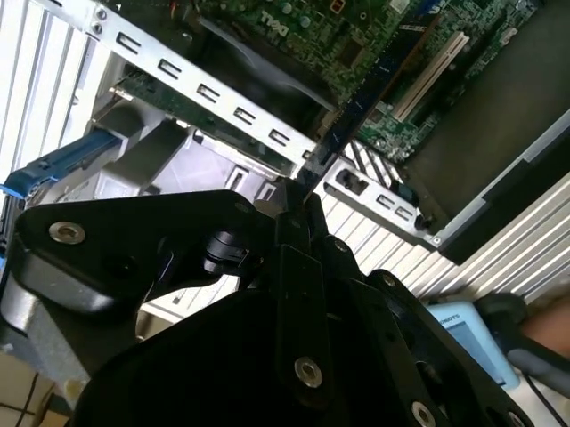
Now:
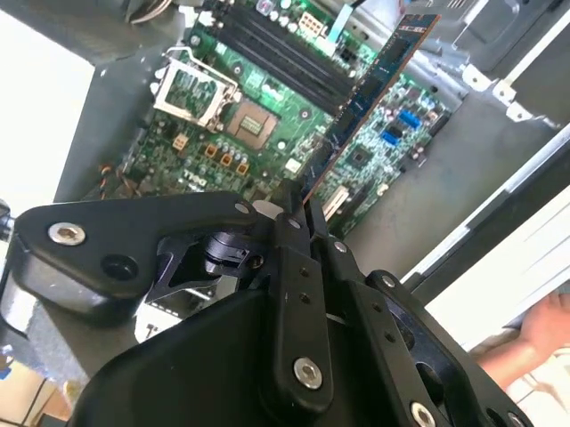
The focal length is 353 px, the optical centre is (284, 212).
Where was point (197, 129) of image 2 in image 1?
out of view
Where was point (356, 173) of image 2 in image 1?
[478, 12]
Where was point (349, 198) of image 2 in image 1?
[467, 47]
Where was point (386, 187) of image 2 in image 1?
[515, 31]
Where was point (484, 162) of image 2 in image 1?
out of view
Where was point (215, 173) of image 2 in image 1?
[300, 17]
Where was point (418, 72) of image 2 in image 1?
out of view
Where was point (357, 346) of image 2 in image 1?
on the gripper
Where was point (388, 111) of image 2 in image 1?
out of view
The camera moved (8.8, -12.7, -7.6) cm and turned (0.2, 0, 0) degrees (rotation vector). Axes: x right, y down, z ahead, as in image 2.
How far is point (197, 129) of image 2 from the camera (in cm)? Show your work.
Match in image 1: out of view, so can't triangulate
Depth by eye ≈ 35.4 cm
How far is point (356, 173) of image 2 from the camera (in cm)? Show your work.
Match in image 1: (478, 12)
Lens distortion: small
Without the rotation = (478, 12) rotated by (-0.2, 0, 0) degrees = (478, 14)
Shift in y = 14 − 173 = -159 px
Pixels from centre = 14 − 212 = -198 px
Depth = (focal length × move down − pixels from centre × move ahead) ÷ shift = (353 × (-12.7) − (-198) × (-7.6)) ÷ (-159) = (-4483.1 − 1504.8) ÷ (-159) = -5987.9 ÷ (-159) = 37.7 cm
